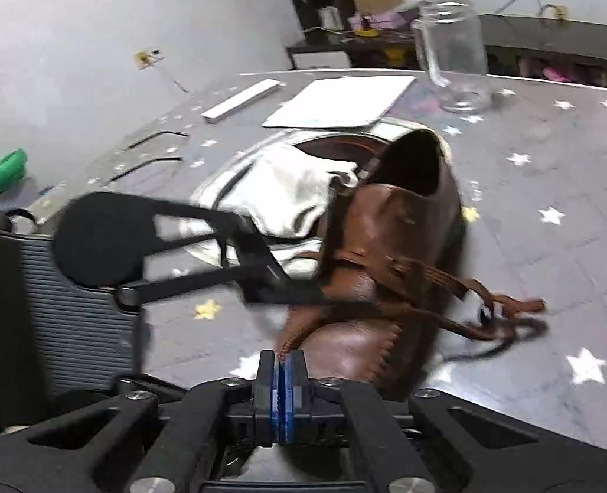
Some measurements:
**depth check: the point at [528, 127] vs the point at [563, 226], which is farther
Format: JSON**
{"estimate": "point at [528, 127]"}

**depth check: the point at [591, 43] vs the point at [288, 466], which is farther
Format: JSON**
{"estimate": "point at [591, 43]"}

**depth check: the point at [80, 303] vs the point at [228, 38], which is farther
Format: JSON**
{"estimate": "point at [228, 38]"}

